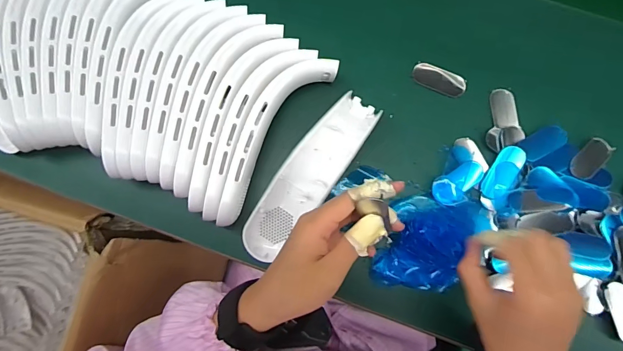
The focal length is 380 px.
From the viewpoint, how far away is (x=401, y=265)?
1.268ft

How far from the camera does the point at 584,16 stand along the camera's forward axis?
1.365ft

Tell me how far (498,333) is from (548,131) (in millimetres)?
229

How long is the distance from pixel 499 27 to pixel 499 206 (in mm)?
195

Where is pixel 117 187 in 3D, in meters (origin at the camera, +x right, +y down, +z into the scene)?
(-0.216, 0.013, 0.423)

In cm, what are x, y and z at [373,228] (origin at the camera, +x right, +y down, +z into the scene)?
(4.8, 4.2, 29.5)

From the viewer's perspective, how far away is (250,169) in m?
0.387

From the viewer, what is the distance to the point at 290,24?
15.60 inches

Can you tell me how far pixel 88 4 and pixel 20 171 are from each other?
0.201m

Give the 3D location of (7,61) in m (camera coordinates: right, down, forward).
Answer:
(-0.308, -0.116, 0.385)

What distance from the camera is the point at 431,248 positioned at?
0.361 metres

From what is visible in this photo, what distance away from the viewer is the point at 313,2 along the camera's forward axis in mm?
409

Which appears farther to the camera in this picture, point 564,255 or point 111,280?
point 111,280

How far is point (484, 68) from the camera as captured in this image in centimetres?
41.3

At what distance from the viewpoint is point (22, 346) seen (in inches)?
27.33

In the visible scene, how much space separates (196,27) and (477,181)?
0.333m

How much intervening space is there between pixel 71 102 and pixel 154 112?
84 millimetres

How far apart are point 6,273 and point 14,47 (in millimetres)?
492

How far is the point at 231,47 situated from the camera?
0.384 meters

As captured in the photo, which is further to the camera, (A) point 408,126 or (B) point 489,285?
(A) point 408,126

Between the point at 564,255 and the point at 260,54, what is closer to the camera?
the point at 564,255
